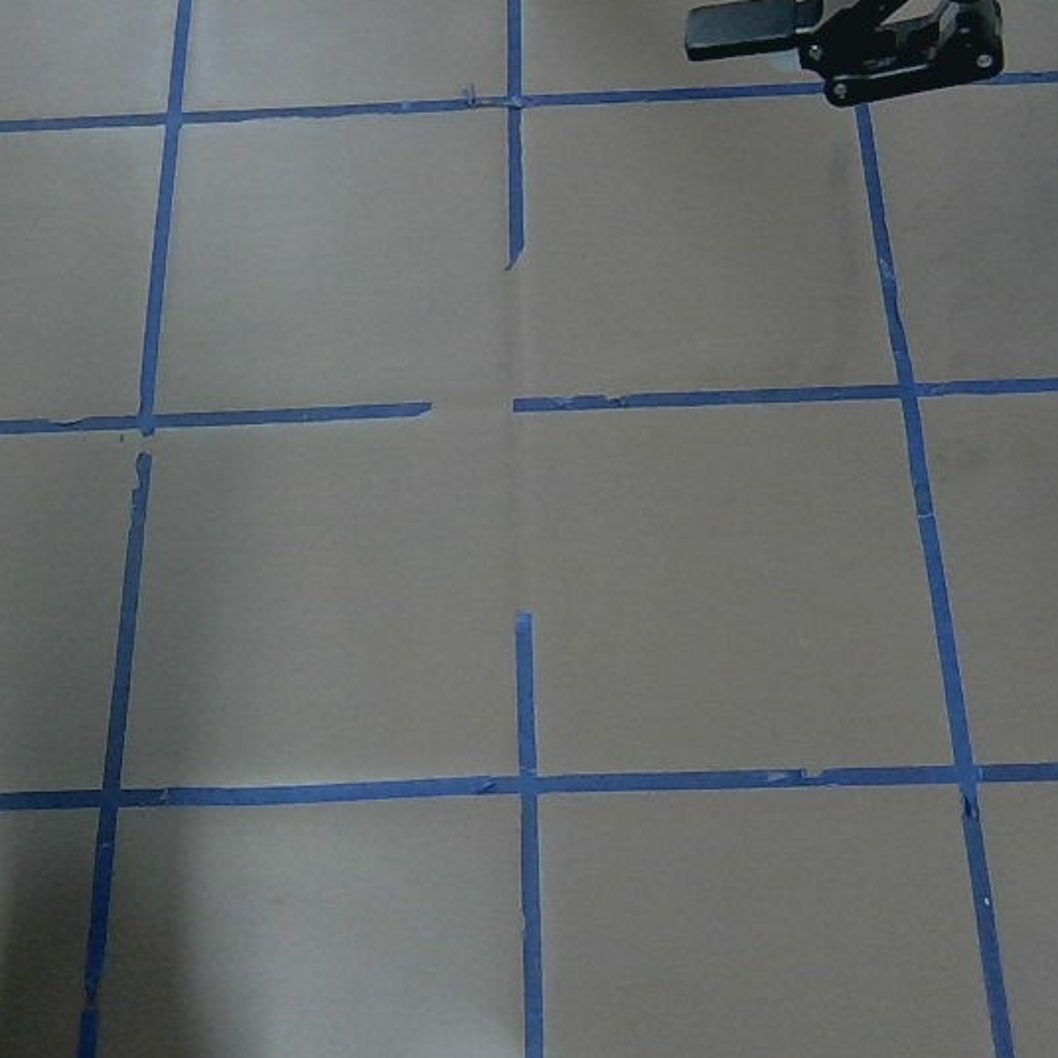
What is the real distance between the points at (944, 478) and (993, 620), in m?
0.092
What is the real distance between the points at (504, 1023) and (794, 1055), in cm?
15.2
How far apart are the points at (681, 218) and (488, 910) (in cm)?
46.6
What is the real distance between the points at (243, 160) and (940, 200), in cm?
48.2
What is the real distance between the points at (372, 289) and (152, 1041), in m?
0.473
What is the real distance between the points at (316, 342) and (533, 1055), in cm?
45.0
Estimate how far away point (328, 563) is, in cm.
84.5
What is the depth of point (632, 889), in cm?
75.9
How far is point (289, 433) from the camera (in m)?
0.882
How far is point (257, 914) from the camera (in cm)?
76.5
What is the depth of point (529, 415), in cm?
88.0
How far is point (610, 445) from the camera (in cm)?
86.8
